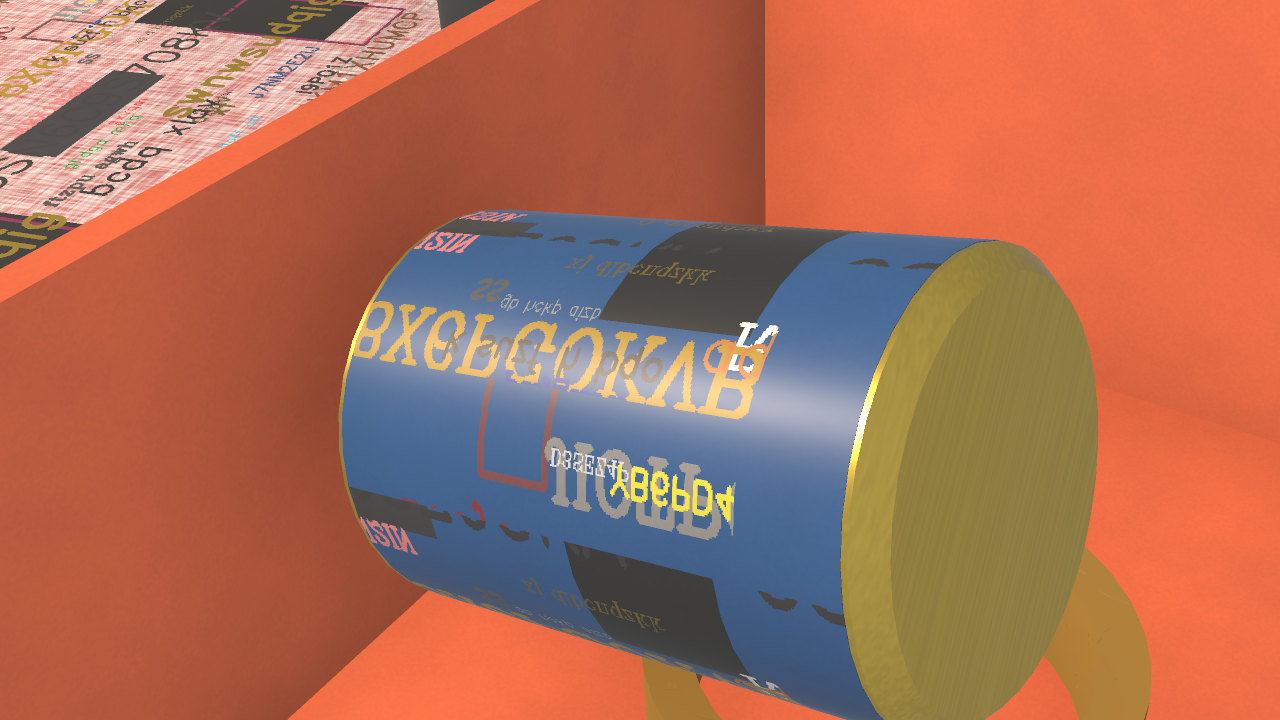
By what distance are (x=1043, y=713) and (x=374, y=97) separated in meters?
0.175

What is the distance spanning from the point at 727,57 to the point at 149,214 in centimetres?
17.5

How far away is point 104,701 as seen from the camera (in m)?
0.253

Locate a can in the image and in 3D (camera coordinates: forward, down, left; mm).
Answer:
(735, 448), at (198, 12, -13)

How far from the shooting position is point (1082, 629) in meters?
0.281

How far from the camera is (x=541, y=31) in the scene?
0.299m

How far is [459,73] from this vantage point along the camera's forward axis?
28.2 centimetres

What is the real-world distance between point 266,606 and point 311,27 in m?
0.374

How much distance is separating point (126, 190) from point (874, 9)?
0.886 feet

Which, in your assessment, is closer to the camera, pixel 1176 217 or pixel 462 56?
pixel 462 56

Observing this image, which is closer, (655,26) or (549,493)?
(549,493)

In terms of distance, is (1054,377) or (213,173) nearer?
(1054,377)

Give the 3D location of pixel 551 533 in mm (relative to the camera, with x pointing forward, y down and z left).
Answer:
(222, 26, 13)

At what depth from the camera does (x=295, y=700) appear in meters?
0.298

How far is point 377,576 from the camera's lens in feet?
1.012

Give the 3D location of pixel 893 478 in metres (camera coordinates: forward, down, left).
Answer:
(0.187, 0.015, -0.032)

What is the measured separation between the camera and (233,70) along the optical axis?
0.569 meters

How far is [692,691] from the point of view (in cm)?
26.7
